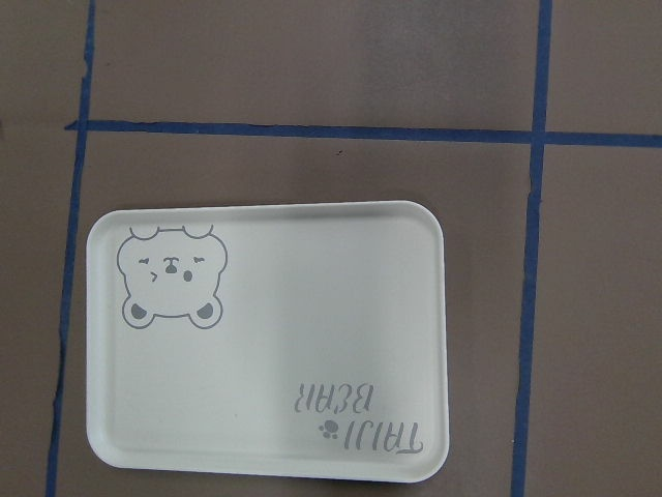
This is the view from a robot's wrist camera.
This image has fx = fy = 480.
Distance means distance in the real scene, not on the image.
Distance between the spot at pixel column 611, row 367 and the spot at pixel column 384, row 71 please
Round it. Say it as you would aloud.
Thirty centimetres

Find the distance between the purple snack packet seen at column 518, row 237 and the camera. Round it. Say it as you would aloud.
Not in the image

